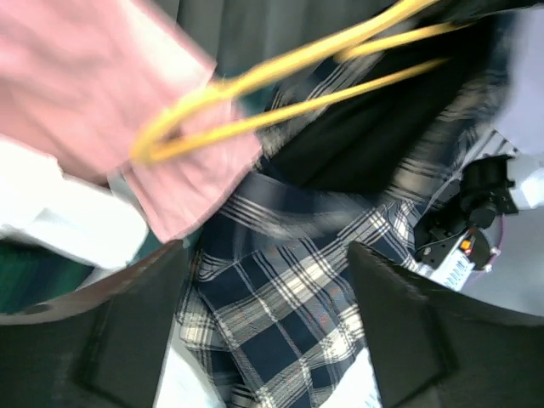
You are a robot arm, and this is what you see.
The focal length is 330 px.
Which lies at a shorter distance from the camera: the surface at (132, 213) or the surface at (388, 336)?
surface at (388, 336)
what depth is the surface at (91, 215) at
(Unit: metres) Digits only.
0.238
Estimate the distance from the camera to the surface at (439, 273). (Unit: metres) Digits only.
0.540
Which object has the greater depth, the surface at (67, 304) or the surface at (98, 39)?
surface at (98, 39)
